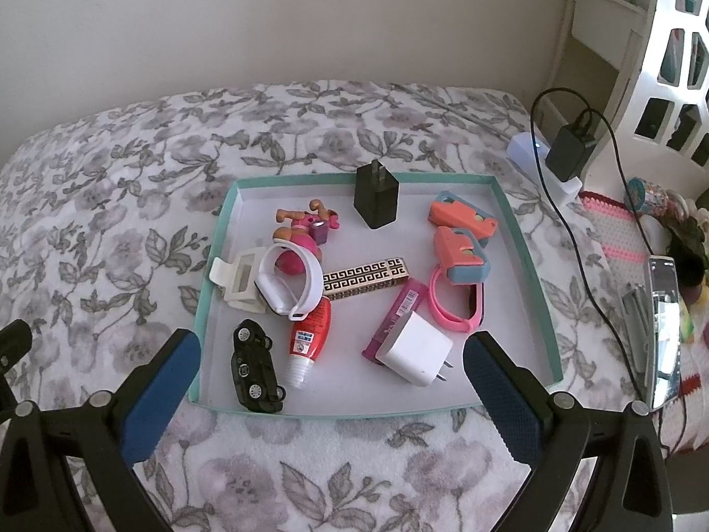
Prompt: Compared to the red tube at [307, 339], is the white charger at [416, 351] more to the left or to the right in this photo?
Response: right

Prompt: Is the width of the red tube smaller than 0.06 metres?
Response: yes

